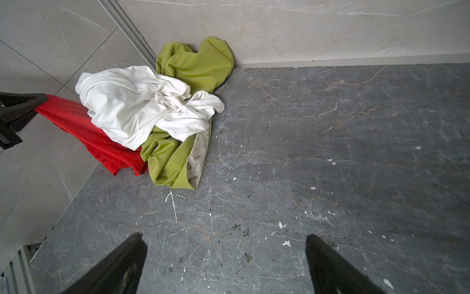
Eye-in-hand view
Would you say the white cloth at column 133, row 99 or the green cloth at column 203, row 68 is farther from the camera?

green cloth

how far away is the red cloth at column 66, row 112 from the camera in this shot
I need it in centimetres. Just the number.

36.2

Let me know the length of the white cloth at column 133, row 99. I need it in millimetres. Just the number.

314

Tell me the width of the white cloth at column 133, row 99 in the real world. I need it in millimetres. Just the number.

189

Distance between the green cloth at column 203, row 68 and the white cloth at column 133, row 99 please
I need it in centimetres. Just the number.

19.8

